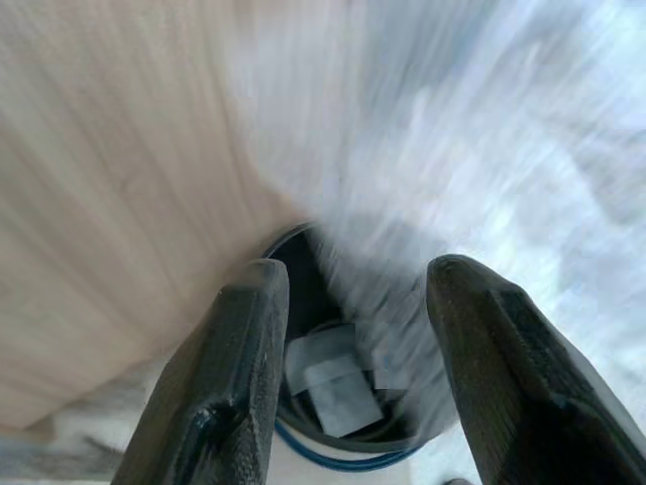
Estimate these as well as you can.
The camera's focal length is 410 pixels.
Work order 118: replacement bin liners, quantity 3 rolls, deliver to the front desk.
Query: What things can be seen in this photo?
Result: Gripper fingers, a dark round container, a wood-grain panel, blurry whitish plastic-like material
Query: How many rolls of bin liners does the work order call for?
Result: 3 rolls
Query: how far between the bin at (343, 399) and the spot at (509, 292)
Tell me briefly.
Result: 63.2 cm or so.
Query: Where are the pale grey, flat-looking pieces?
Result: Inside the dark round container
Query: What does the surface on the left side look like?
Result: Light wood grain
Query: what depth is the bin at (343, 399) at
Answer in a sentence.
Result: Its depth is about 65.8 cm.
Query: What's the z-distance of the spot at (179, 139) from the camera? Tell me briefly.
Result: 37.4 cm.
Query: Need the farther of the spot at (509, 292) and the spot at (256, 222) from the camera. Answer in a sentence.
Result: The spot at (256, 222) is the more distant one.
